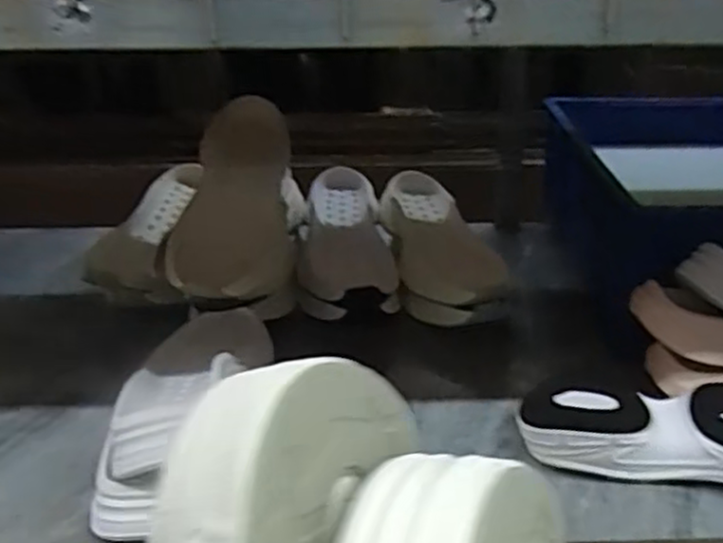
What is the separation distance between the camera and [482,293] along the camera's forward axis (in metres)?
0.790

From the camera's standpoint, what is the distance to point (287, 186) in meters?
0.945

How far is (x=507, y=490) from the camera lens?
198 mm

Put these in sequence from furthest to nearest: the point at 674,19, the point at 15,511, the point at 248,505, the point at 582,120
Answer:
the point at 582,120, the point at 15,511, the point at 674,19, the point at 248,505

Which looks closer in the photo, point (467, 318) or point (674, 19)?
point (674, 19)

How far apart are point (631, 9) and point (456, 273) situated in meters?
0.494

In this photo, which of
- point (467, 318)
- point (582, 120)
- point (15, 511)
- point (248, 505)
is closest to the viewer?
point (248, 505)

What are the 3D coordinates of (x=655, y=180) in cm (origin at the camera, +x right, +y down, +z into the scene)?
(44.2, -13.6, 110.3)

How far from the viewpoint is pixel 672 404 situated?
0.623 meters

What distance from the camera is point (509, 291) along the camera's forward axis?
78.0cm

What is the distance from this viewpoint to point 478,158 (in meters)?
1.993

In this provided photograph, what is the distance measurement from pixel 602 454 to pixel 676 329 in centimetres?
15.2

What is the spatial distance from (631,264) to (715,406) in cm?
30.1

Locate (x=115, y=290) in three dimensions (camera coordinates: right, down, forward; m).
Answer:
(-0.279, 0.021, 0.881)

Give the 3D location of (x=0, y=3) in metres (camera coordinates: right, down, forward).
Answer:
(-0.179, -0.134, 0.390)

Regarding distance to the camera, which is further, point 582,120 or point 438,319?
point 582,120

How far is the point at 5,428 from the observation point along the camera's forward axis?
27.65 inches

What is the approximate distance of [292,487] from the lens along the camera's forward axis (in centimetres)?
19.9

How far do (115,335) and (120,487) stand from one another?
334 mm

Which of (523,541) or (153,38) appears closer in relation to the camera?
(523,541)

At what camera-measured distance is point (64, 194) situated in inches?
75.69

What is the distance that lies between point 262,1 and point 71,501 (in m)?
0.432

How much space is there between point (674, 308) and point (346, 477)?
523 mm
